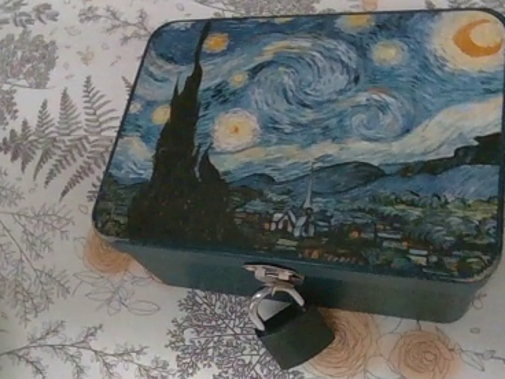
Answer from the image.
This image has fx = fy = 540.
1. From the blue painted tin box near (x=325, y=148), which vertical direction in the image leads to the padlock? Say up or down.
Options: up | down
down
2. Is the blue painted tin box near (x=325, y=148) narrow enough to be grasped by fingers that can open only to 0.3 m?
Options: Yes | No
Yes
